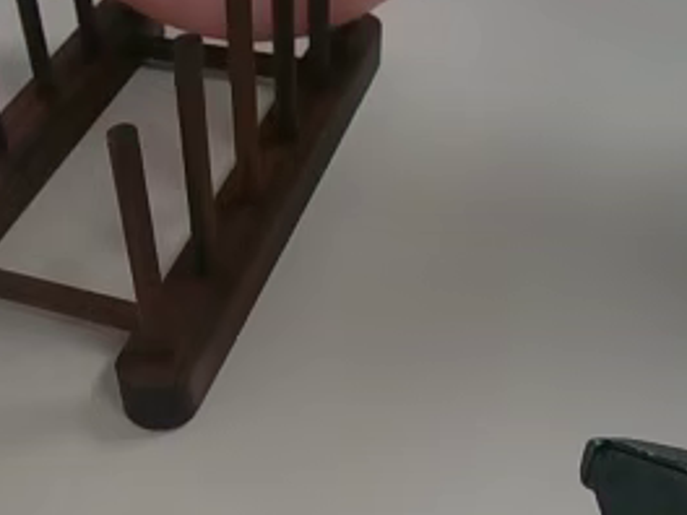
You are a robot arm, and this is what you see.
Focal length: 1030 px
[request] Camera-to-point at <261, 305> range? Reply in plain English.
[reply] Approximately 30.2 centimeters.
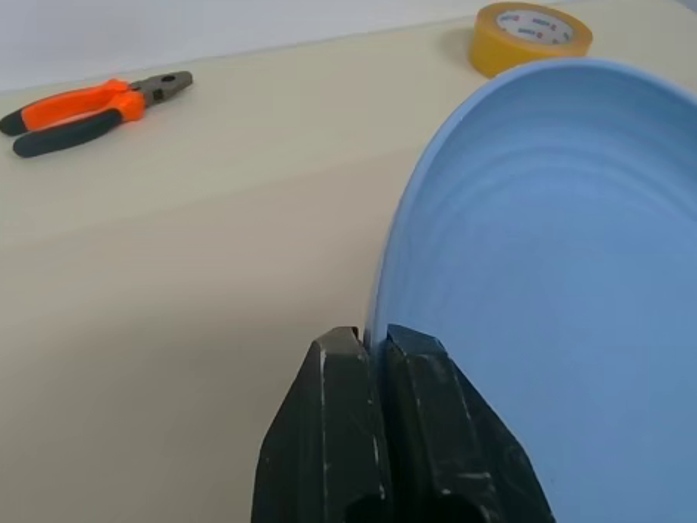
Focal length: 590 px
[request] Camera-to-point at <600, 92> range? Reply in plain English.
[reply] Approximately 16.9 centimeters.
